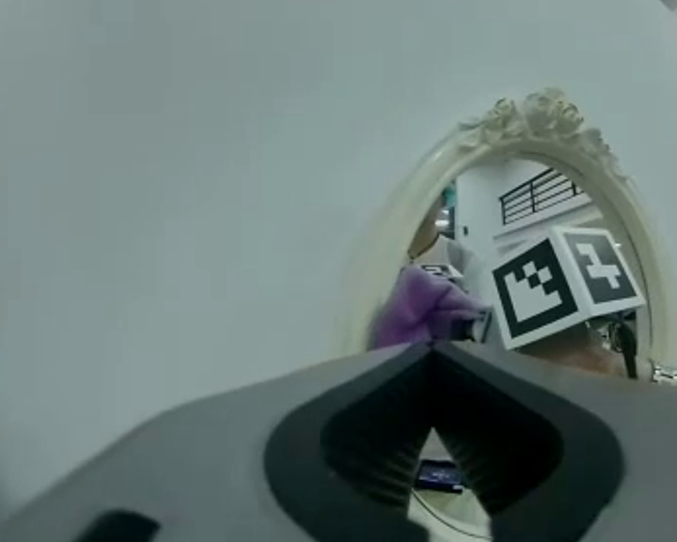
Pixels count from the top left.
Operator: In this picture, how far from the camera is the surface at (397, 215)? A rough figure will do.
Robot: 30 cm or so.
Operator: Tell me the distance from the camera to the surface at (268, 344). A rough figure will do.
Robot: Maybe 30 cm.
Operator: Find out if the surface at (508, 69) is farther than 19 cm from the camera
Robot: yes
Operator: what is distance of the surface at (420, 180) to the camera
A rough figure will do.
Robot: Looks like 30 cm.
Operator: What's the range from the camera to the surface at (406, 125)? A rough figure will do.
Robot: It's 31 cm away.
